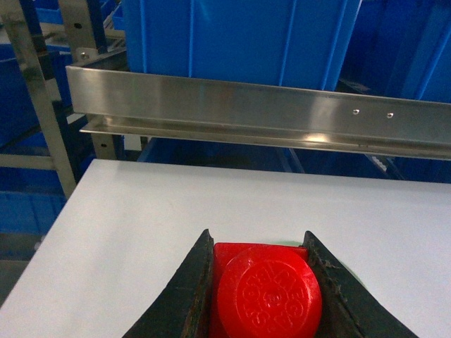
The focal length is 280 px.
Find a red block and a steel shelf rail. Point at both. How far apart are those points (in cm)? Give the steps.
Red block: at (267, 291), depth ≈ 7.1 cm
Steel shelf rail: at (246, 105), depth ≈ 40.7 cm
Offset in the image plane ≈ 13.0 cm
Depth offset = 40.7 − 7.1 = 33.6 cm
Distance = √(offset in the image plane² + depth offset²) = √(13.0² + 33.6²) = 36.0 cm
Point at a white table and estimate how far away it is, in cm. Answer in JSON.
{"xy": [212, 204], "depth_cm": 46.0}
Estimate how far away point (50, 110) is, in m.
0.500
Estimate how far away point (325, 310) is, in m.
0.072
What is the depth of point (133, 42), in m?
0.375
